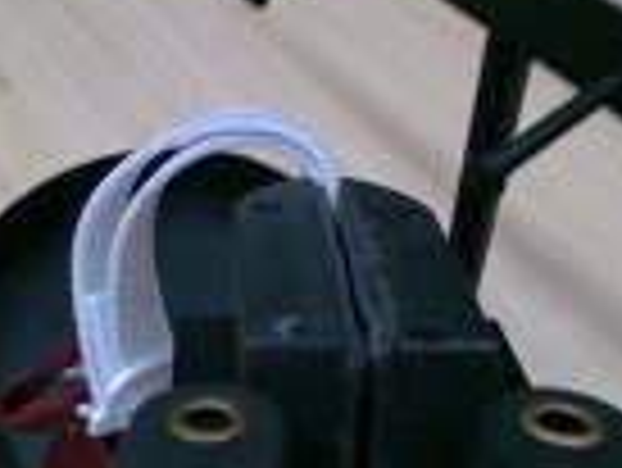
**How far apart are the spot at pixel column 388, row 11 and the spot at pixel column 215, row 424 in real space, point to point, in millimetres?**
457

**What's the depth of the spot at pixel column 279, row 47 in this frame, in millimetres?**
485

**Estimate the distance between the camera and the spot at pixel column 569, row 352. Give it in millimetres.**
373

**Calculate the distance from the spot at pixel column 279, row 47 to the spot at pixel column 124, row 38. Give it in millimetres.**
78

